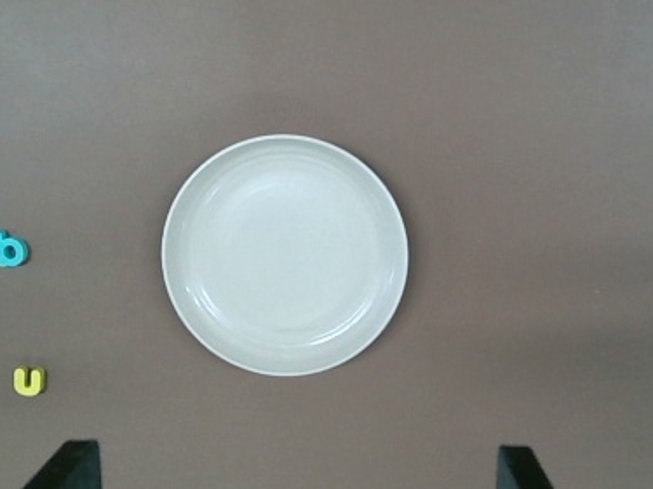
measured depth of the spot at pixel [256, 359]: 57.2 centimeters
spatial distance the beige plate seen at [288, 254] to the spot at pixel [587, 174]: 25.5 centimeters
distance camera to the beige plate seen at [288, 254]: 56.5 centimeters
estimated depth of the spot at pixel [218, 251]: 56.6 centimeters
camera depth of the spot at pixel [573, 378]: 57.3 centimeters
